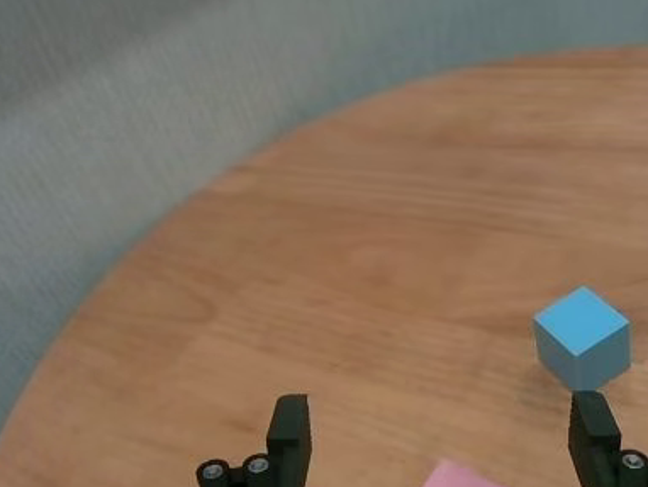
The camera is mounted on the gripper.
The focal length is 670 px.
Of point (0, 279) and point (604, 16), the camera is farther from point (604, 16).
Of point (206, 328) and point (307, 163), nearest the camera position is point (206, 328).
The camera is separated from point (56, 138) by 0.45 meters.
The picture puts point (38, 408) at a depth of 0.39 meters.
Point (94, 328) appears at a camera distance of 0.44 meters.
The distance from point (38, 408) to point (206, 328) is 0.10 meters.
